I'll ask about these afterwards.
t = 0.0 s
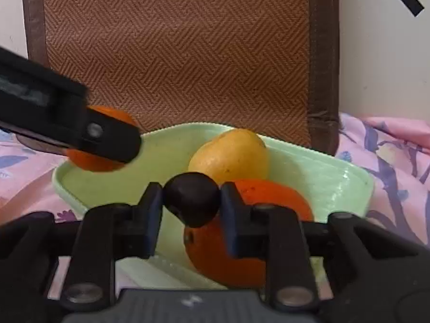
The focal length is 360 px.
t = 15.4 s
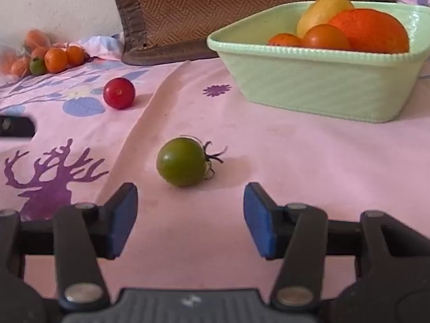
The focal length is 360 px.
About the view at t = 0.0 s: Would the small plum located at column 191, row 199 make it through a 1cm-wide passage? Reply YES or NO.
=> NO
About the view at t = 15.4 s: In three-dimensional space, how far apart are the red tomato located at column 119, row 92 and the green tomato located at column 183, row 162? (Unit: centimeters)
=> I'd say 13.8cm.
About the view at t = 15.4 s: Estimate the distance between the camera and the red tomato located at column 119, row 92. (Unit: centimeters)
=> Somewhere near 31.3cm.
